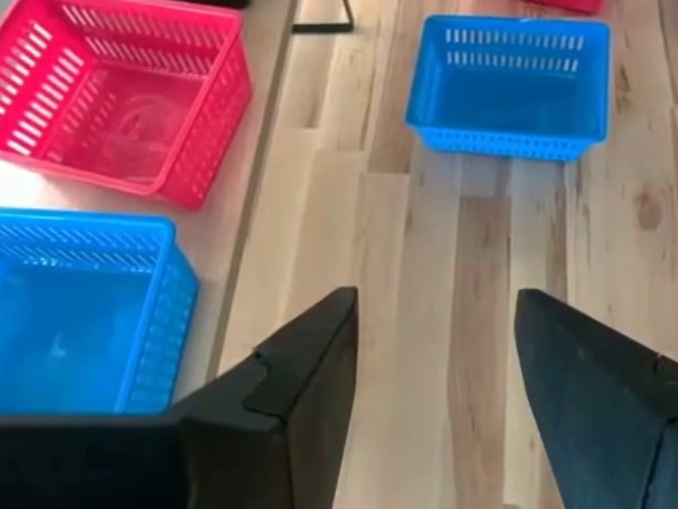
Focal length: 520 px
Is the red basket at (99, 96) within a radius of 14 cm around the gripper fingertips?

No

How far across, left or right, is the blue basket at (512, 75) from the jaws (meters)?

0.09 m right.

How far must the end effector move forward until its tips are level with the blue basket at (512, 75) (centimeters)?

41 cm ahead.

